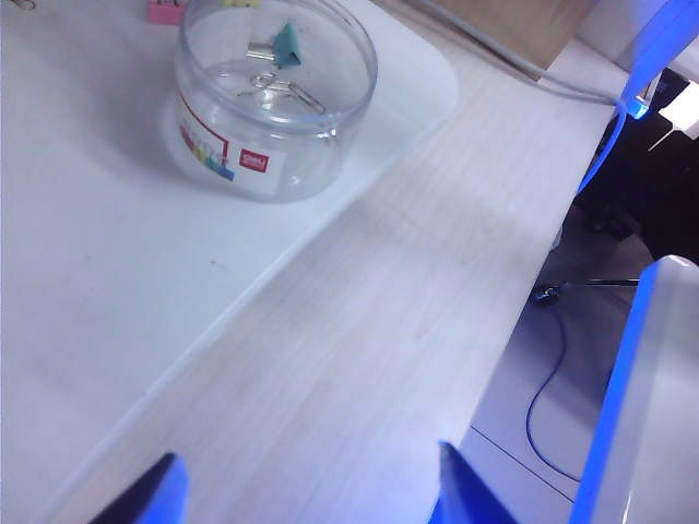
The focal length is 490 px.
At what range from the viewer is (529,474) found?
1175mm

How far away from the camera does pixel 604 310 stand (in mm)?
1485

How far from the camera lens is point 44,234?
9.10 inches

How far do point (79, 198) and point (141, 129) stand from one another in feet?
0.176

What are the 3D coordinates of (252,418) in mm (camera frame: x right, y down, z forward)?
(-59, 87, 279)

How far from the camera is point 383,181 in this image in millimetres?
390

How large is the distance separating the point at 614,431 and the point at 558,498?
0.967 meters

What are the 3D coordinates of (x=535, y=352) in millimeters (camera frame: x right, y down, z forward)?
(477, 239, 1341)

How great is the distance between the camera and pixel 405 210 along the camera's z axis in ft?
1.257

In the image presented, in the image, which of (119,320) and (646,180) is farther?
(646,180)

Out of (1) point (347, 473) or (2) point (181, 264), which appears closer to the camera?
(2) point (181, 264)

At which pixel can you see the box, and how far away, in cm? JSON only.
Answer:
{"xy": [273, 98], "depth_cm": 31.2}

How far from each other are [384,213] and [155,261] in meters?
0.183

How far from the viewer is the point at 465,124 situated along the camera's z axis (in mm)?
451

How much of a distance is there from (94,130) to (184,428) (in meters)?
0.165

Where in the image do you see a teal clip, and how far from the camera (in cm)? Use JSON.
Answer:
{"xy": [287, 44], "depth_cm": 32.2}

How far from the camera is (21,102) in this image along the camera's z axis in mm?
259

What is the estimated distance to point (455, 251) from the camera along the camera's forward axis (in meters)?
0.380

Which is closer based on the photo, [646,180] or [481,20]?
[481,20]
